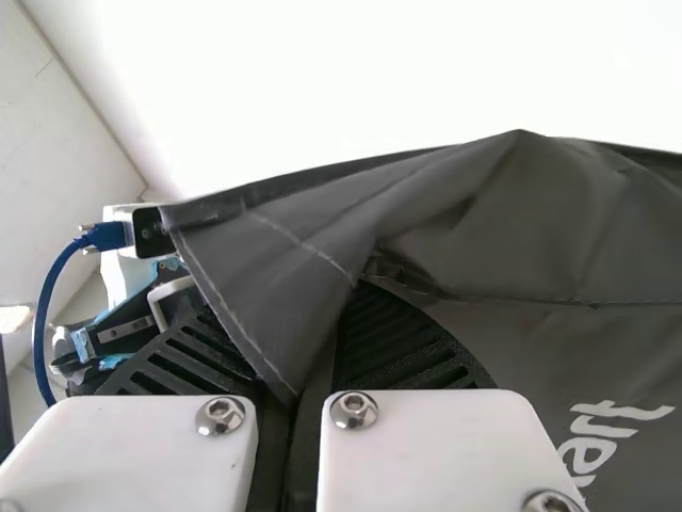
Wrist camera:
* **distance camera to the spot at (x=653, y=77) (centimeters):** 47.5
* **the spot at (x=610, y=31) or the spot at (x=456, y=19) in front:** spot at (x=610, y=31)
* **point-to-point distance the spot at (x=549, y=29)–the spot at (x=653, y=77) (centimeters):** 13.2
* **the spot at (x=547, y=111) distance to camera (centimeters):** 57.5
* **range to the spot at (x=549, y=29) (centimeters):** 51.5
